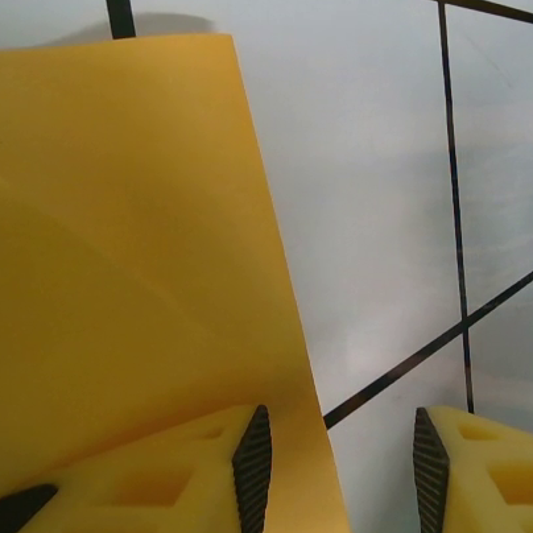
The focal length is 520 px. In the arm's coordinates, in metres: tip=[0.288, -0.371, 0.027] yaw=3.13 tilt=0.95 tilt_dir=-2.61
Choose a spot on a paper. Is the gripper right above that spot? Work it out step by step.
Paper: pixel (100, 251)
Going straight down, the gripper lands at: (287, 411)
Error right in the image: about -0.036 m
Error up in the image: about 0.034 m
Image right, in the arm's axes = (cos(yaw), sin(yaw)) = (cos(3.13), sin(3.13)) = (-1.000, 0.012)
Image up, in the arm's axes = (-sin(yaw), cos(yaw)) = (-0.012, -1.000)
Move = error right * image right + error up * image up = -0.036 * (-1.000, 0.012) + 0.034 * (-0.012, -1.000) = (0.036, -0.034) m
Target = tip + move = (0.288, -0.371) + (0.036, -0.034) = (0.324, -0.405) m
Distance to move = sqrt(0.036^2 + (-0.034)^2) = 0.050 m
Lined up (within 0.02 m)? 0.050 >= 0.02, so no
